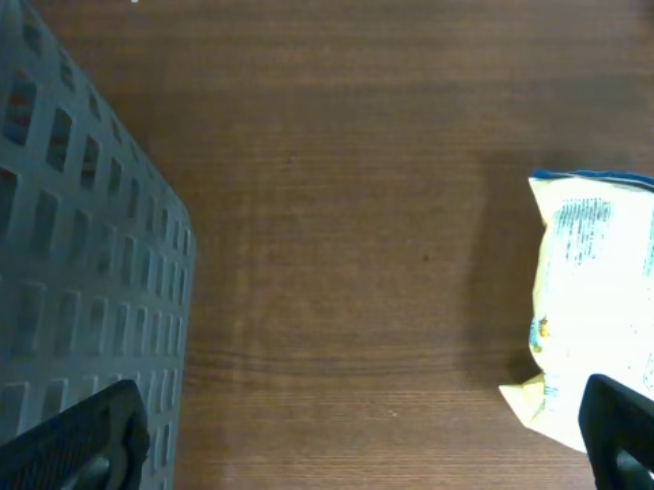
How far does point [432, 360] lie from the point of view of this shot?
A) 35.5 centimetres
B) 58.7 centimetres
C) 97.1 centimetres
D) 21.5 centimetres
A)
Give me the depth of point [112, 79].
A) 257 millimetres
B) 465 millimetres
B)
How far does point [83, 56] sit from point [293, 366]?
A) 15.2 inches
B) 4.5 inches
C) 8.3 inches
A)
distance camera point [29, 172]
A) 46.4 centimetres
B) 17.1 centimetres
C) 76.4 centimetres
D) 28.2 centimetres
B)
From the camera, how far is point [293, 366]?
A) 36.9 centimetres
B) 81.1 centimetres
A)
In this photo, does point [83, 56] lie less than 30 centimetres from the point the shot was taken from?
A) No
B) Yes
A)
